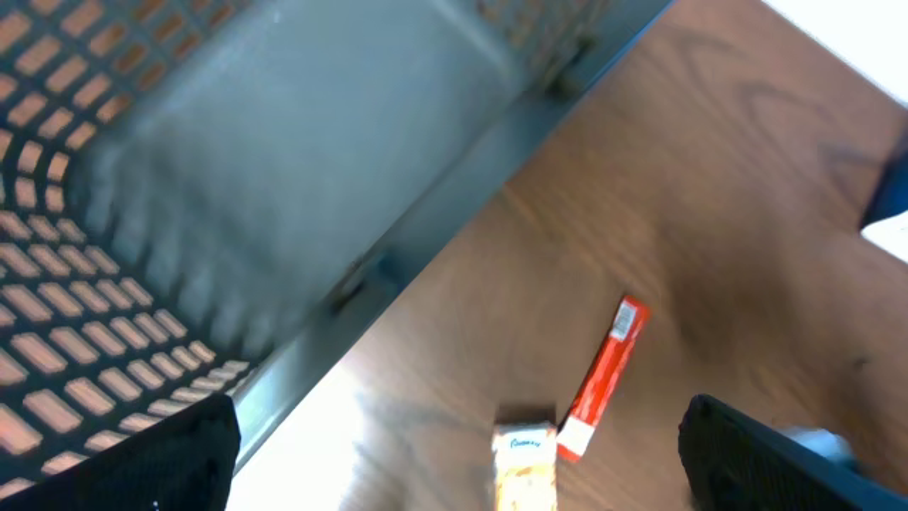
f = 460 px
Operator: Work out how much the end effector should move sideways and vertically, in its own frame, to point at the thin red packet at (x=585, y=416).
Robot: You'd move 117mm to the right and 245mm down.
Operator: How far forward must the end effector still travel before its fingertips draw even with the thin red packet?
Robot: 243mm along the approach axis.
